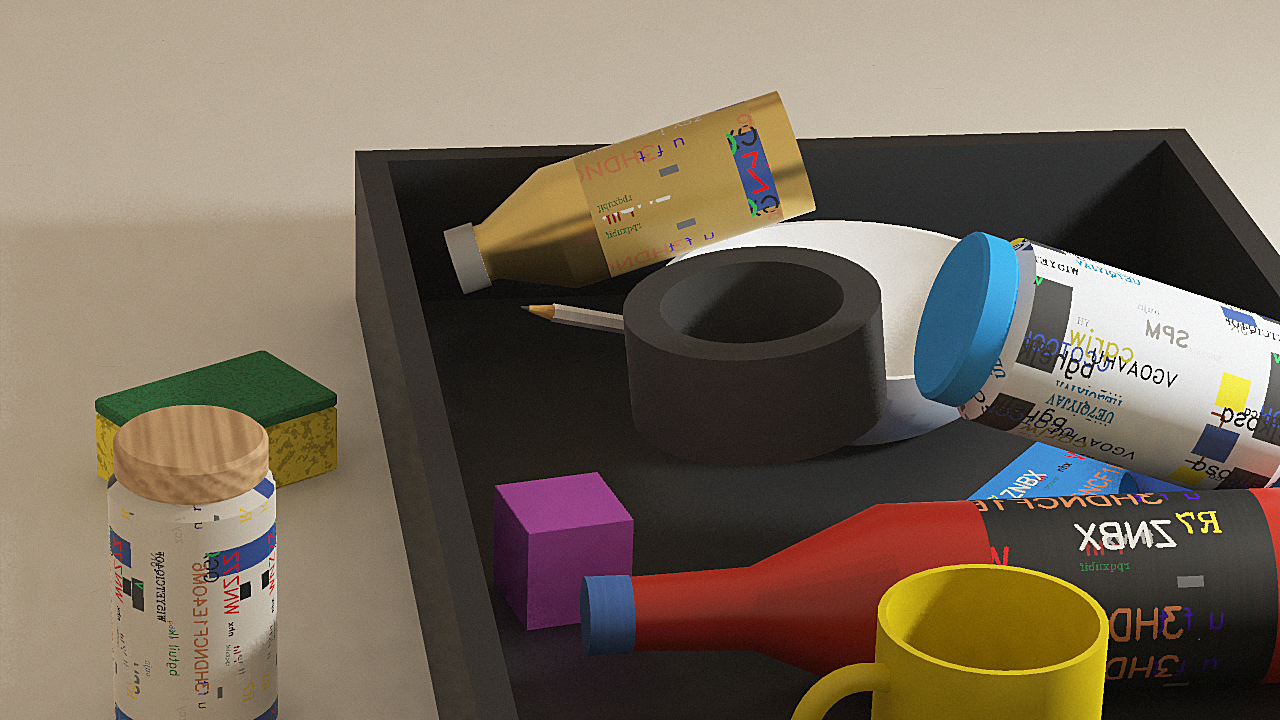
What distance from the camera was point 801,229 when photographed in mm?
1779

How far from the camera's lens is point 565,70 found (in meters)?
2.12

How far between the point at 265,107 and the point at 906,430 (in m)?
0.52

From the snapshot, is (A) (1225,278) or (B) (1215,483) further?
(A) (1225,278)

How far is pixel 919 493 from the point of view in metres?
1.65

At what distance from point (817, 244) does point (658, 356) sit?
247 millimetres

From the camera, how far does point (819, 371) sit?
1.54 meters

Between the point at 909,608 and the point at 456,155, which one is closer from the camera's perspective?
the point at 909,608

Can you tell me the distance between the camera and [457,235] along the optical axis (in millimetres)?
1726

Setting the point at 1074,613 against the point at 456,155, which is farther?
the point at 456,155

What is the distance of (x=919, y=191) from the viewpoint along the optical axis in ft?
6.01

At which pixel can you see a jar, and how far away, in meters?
[1103,364], 1.481 meters

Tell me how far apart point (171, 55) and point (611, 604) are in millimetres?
757

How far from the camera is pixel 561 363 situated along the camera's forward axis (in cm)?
176.1

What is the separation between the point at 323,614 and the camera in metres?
1.54

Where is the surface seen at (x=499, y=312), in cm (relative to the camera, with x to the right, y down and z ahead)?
(-6.6, -2.2, 181.0)

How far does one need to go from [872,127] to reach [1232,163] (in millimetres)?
191

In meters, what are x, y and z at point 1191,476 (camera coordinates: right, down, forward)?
(0.217, 0.046, 1.512)
